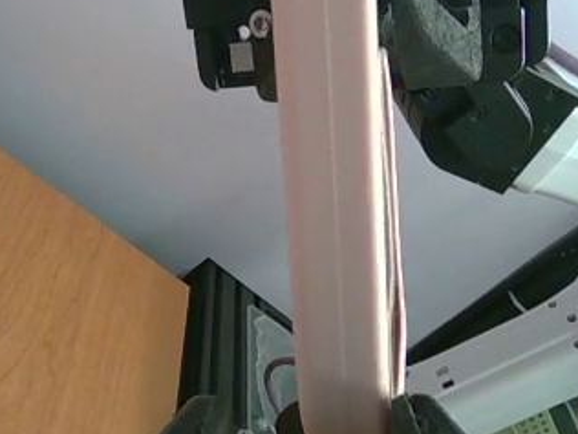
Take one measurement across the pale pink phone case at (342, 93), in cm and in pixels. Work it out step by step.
Physical span ≈ 1.4 cm
Opposite edges: (279, 97), (388, 91)
Span in the image = √((388 - 279)² + (97 - 91)²) = 109 px
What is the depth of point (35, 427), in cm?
47.8
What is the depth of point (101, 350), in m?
0.575
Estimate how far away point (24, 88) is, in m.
0.681
